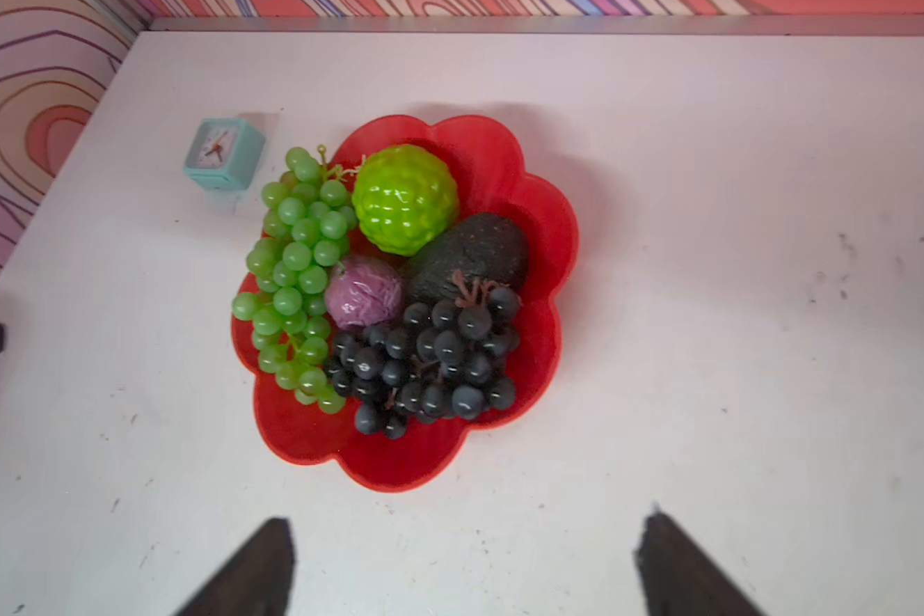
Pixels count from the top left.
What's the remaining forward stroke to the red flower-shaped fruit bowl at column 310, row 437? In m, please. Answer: Roughly 0.169 m.
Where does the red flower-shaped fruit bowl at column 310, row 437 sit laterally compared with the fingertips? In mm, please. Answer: Left 110 mm.
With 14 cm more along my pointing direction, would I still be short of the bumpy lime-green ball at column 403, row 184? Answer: Yep.
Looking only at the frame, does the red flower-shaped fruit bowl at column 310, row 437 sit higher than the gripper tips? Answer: Yep.
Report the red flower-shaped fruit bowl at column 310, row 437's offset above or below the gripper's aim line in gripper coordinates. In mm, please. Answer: Down 140 mm.
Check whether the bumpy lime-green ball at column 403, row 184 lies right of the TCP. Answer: Nope.
